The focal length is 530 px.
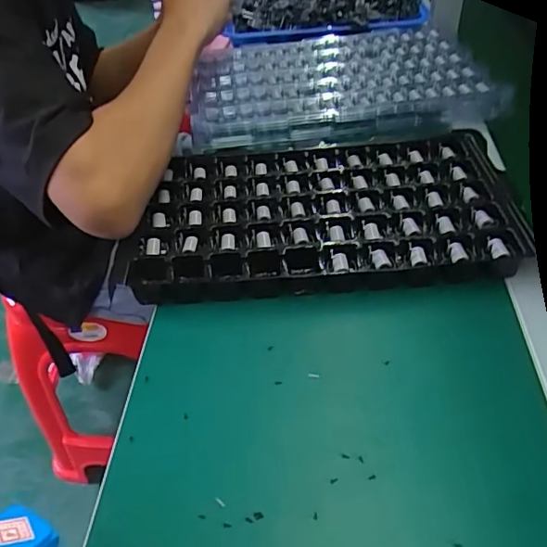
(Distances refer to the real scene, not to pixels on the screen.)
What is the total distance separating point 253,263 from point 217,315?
5.5cm

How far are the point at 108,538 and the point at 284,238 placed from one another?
0.881ft

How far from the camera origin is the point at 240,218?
0.503m

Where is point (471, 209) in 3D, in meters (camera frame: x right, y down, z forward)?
(0.179, -0.058, 0.478)

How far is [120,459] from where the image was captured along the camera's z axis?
1.168ft

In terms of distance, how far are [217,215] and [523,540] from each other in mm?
349

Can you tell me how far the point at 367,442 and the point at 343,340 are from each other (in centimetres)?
8.3

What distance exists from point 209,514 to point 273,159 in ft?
1.150

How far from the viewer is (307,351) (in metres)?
0.405

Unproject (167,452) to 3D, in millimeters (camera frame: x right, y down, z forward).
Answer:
(-72, 121, 357)

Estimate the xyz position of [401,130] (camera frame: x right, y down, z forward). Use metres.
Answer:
(0.147, -0.165, 0.606)

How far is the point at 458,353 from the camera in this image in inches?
15.48

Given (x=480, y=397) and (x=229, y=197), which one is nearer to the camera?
(x=480, y=397)

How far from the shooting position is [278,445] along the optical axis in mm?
354

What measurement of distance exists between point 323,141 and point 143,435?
1.262 ft

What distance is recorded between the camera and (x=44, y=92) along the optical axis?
1.400ft

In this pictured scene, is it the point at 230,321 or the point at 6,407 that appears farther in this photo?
the point at 6,407

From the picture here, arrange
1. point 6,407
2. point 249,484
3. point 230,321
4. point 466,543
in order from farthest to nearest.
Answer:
point 6,407 > point 230,321 > point 249,484 > point 466,543

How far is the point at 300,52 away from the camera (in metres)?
0.719

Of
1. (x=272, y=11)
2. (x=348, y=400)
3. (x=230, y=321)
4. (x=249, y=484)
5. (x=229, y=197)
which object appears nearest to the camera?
(x=249, y=484)

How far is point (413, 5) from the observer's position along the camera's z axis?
2.666ft

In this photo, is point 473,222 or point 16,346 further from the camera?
point 16,346

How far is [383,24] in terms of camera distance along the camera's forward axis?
2.524ft
